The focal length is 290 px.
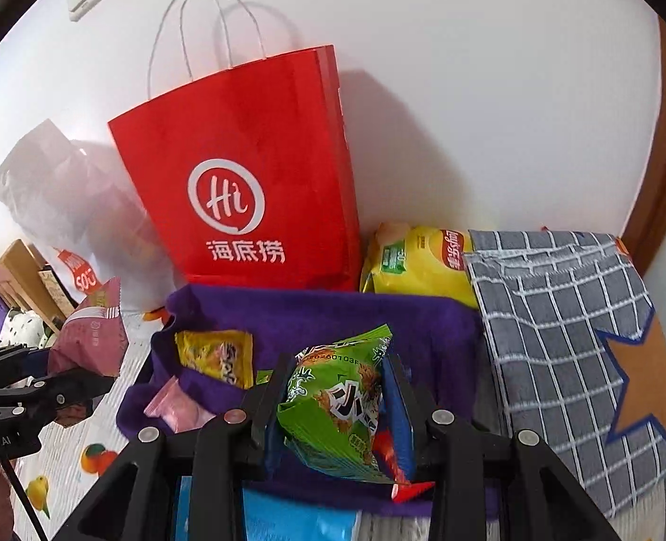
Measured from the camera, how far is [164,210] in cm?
27.6

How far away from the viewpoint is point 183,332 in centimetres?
24.7

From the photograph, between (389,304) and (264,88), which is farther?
(389,304)

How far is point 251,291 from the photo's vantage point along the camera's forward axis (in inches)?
12.92

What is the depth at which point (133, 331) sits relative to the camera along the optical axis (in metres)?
0.35

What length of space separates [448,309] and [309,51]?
0.26 m

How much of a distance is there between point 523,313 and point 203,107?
0.35 metres

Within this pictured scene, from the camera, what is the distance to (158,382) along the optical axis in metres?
0.26

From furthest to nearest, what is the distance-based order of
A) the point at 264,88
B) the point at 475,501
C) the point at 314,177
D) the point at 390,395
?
the point at 314,177, the point at 264,88, the point at 390,395, the point at 475,501

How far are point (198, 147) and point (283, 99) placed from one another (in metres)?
0.09

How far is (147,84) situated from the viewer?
0.865 ft

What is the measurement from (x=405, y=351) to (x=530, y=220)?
26.3 cm

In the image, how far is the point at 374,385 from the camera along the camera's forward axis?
0.11 meters

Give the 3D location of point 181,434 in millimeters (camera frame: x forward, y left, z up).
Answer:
(69, 46, -49)

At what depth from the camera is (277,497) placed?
0.491 ft

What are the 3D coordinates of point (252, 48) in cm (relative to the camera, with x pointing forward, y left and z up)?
(24.2, 8.8, 24.3)

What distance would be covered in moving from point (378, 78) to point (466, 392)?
1.030 ft

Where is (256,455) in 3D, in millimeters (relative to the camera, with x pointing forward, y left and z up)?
(64, 21, -48)

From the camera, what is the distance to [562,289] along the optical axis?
257 mm

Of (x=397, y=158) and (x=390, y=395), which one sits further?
(x=397, y=158)

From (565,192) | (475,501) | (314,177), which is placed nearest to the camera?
(475,501)

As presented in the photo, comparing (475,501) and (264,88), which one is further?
(264,88)

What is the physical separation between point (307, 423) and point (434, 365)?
0.20 m
